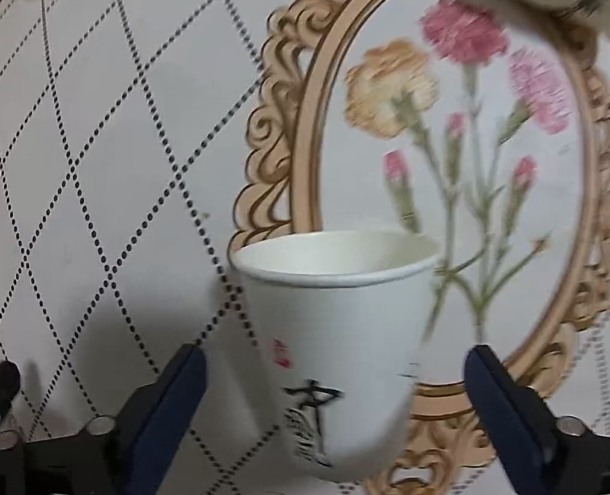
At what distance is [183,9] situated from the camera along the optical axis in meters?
0.160

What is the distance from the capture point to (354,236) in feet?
0.528

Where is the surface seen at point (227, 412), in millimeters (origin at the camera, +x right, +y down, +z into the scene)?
(-39, 82, 169)

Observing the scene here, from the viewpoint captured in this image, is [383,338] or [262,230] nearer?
[383,338]

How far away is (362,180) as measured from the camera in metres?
0.161

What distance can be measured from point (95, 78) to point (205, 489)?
0.770 ft

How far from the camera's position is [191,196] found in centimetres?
16.5

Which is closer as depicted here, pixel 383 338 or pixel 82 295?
pixel 383 338

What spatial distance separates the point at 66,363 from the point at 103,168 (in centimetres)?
11.1

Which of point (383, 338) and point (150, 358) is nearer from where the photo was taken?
point (383, 338)

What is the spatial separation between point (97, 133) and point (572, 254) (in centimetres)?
25.7

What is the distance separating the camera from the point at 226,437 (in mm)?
170

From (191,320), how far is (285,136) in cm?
9.5

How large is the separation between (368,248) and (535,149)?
101 mm

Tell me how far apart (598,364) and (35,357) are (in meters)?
0.336

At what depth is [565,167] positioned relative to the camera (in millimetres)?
155

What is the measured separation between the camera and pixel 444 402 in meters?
0.164

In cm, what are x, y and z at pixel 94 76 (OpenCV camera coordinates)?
(-11.7, -9.3, 16.4)

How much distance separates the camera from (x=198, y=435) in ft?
0.561

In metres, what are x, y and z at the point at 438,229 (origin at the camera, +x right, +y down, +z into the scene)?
(0.060, -0.008, 0.161)

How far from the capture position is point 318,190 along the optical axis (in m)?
0.162
